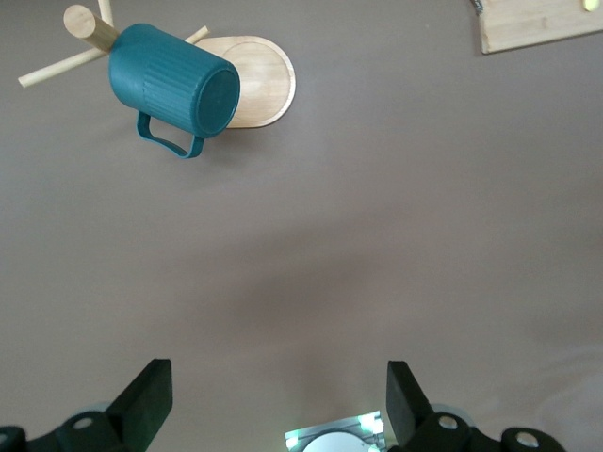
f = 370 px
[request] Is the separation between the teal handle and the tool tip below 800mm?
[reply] yes
